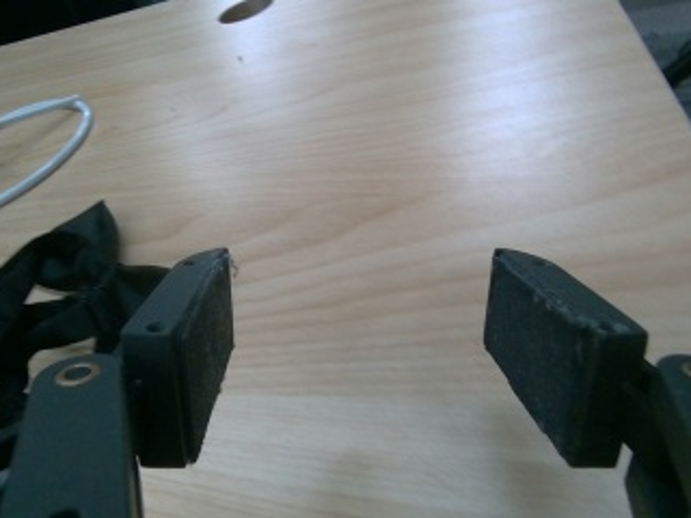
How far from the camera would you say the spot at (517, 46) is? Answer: Around 24 centimetres
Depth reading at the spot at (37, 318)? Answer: Around 16 centimetres
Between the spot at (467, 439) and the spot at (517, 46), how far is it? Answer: Around 20 centimetres
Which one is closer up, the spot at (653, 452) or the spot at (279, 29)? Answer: The spot at (653, 452)
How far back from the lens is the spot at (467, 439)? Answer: Around 13 centimetres
